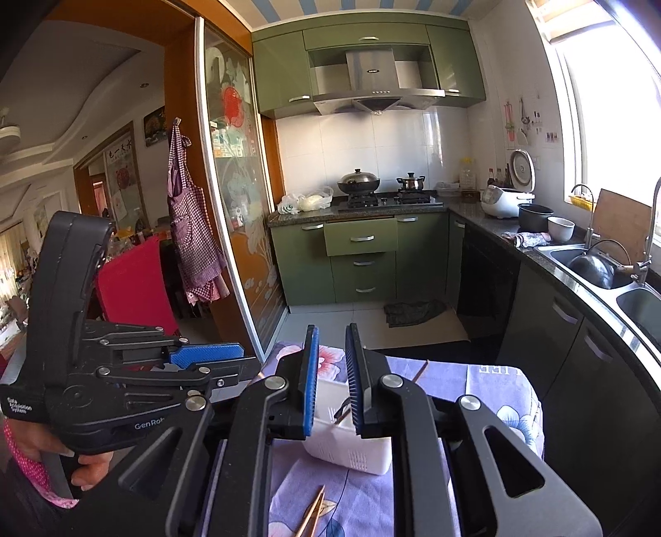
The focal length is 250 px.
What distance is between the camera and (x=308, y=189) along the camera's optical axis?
214.1 centimetres

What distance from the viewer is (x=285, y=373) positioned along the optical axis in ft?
0.303

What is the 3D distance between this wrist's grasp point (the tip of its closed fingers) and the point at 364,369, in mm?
45

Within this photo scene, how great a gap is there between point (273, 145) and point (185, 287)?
1348 millimetres

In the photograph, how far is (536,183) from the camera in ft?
3.603

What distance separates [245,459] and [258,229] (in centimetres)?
167.7

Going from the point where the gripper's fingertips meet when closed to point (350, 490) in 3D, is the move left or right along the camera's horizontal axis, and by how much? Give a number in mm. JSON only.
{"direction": "right", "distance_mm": 32}

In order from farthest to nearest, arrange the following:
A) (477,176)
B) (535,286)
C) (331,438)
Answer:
(477,176), (535,286), (331,438)

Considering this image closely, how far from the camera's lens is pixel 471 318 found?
135.0 centimetres

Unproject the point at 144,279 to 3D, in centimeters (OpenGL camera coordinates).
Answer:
(-89.0, -3.4, -99.7)

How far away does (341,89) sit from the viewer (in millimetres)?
1737

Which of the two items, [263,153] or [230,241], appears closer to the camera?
[230,241]

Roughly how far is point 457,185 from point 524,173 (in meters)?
0.841

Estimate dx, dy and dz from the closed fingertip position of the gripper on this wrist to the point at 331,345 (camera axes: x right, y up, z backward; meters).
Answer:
(0.022, -0.452, -1.536)

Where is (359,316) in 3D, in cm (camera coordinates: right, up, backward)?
(23.7, -33.5, -194.1)

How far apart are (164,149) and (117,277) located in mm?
2044

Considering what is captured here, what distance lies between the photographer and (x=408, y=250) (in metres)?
1.706

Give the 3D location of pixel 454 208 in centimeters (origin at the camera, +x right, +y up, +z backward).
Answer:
(83.0, 42.3, -150.1)

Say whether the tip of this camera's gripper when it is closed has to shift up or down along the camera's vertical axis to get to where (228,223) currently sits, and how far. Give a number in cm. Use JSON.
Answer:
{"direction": "up", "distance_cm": 29.7}

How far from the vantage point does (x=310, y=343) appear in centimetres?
10.5

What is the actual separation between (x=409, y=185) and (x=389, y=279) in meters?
0.730

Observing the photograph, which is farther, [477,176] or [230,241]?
[477,176]

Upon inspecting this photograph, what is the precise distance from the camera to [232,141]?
128.9cm

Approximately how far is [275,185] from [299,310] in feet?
3.437

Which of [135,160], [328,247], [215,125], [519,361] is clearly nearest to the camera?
[519,361]

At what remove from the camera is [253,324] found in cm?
146.1
